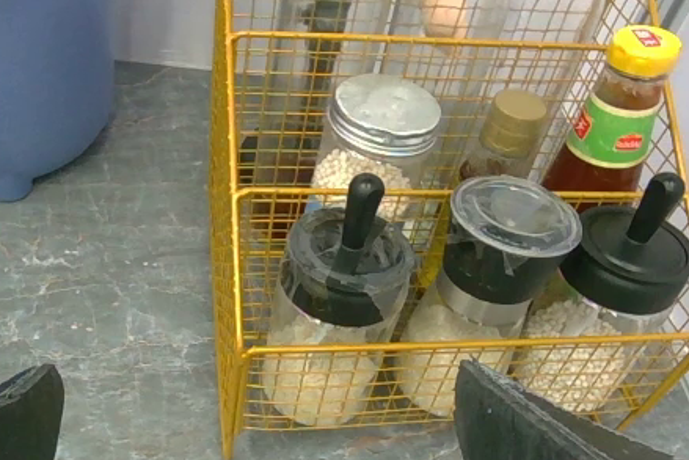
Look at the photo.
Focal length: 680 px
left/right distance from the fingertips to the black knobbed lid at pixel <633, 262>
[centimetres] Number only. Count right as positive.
+19.0
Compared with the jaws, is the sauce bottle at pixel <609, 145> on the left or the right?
right
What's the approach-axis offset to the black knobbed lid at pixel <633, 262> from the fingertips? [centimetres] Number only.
15.0
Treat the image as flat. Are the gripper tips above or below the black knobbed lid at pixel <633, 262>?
below
